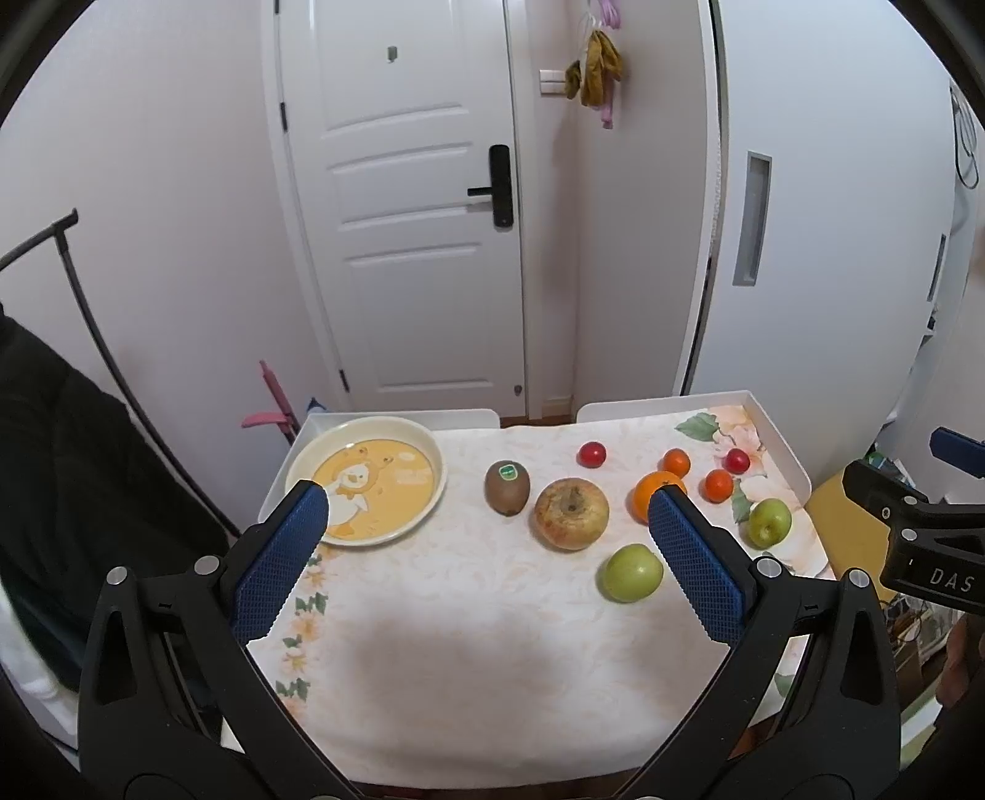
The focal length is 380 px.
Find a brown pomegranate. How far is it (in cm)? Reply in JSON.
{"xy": [571, 512], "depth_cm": 32.5}
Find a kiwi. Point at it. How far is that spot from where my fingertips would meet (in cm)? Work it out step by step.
Where the fingertips would meet: at (489, 475), depth ≈ 13.1 cm
Kiwi: at (506, 488), depth ≈ 38.3 cm
Forward = object depth − fingertip depth = 38.3 − 13.1 = 25.2 cm
Right of the fingertips ≈ 1.7 cm
Down from the fingertips ≈ 8.2 cm
Total distance = √(forward² + right² + down²) = √(25.2² + 1.7² + 8.2²) = 26.6 cm
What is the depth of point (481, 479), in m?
0.43
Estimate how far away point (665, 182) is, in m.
0.48
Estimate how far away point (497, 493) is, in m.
0.38
